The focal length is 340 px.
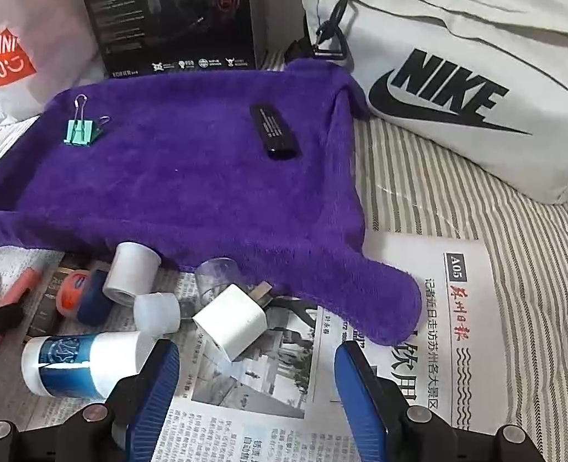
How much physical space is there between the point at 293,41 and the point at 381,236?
310mm

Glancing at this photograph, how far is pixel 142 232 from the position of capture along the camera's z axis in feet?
0.61

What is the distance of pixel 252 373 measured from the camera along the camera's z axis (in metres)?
0.17

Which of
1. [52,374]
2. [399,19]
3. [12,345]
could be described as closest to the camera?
[52,374]

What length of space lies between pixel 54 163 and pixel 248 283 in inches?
10.16

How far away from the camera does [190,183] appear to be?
0.25 meters

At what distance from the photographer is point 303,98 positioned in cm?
30.5

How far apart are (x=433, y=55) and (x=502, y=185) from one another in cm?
13.0

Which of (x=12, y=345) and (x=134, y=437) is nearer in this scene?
(x=134, y=437)

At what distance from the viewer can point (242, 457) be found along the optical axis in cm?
13.8

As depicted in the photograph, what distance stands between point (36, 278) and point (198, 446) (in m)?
0.17

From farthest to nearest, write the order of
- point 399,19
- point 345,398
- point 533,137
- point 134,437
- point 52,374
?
1. point 399,19
2. point 533,137
3. point 52,374
4. point 345,398
5. point 134,437

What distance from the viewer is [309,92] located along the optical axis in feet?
0.99

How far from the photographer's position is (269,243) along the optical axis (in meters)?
0.17

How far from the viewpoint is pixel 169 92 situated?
324 mm

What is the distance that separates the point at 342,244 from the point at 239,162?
0.432 ft

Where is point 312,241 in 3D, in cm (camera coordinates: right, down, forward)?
(1.4, 0.5, 17.3)

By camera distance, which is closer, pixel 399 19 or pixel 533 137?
pixel 533 137

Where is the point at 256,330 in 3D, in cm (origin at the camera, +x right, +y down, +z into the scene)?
(-1.4, 5.0, 16.6)

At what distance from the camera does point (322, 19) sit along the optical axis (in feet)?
0.88

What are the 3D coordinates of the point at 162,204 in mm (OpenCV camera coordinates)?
(-90, -21, 241)

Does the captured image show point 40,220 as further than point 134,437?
Yes

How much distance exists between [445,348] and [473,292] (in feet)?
0.14
